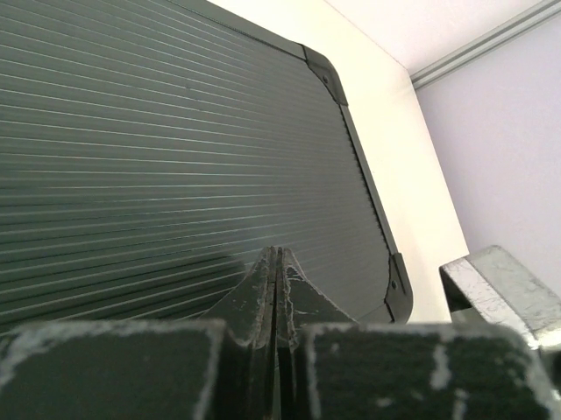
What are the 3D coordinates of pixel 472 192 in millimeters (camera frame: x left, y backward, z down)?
(-411, -800, -38)

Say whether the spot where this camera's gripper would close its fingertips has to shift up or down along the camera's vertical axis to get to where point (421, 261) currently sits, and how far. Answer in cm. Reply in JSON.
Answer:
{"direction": "down", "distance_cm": 5.5}

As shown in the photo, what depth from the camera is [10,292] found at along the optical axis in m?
0.103

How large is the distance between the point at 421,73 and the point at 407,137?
27.8 centimetres

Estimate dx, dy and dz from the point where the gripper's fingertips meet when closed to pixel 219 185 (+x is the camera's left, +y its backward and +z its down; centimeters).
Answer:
(2.8, -3.2, -3.0)

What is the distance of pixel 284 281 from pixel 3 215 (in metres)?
0.086

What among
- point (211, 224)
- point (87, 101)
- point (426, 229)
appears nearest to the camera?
point (87, 101)

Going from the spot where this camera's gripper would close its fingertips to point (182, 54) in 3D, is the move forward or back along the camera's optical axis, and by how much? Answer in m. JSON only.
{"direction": "forward", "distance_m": 0.046}

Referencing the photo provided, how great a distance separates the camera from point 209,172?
0.179m

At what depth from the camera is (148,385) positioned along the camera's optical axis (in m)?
0.030

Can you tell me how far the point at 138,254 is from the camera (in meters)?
0.137

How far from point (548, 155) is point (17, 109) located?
849 mm

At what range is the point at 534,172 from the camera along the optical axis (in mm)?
732

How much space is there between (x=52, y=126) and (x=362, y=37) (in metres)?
0.659

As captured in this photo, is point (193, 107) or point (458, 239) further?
point (458, 239)

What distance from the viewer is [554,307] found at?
0.112m

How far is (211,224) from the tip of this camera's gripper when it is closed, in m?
0.037

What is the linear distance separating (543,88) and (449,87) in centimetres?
18.0

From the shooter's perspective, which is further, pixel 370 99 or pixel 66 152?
pixel 370 99

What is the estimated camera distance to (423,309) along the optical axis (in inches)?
19.41

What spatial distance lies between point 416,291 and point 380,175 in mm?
164

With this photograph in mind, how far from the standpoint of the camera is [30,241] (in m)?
0.113

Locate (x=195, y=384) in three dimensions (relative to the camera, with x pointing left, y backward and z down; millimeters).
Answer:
(7, -31, 14)

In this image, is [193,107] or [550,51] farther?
[550,51]

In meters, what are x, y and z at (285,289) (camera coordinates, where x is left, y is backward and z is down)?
(-0.001, -0.099, 0.021)

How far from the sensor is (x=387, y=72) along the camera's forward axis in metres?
0.729

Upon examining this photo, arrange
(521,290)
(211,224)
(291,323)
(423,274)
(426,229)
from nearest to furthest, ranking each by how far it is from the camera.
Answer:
(291,323)
(521,290)
(211,224)
(423,274)
(426,229)
